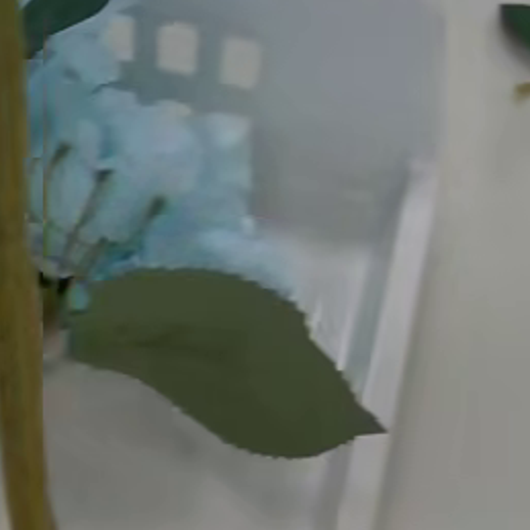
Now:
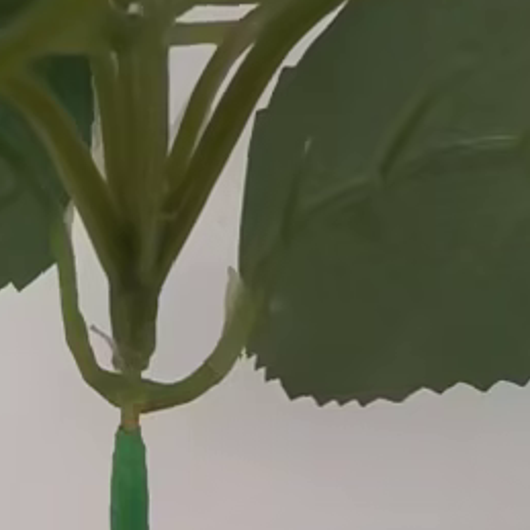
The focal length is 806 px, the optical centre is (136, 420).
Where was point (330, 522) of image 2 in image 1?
out of view
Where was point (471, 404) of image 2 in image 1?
out of view
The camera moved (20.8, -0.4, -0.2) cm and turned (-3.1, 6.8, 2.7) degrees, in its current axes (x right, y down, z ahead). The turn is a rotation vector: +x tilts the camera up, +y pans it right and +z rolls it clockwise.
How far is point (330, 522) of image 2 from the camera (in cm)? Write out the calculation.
Same point in image 1: out of view, so can't triangulate
Depth ≈ 34.8 cm
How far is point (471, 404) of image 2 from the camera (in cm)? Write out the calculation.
Same point in image 1: out of view, so can't triangulate
Depth ≈ 36.4 cm
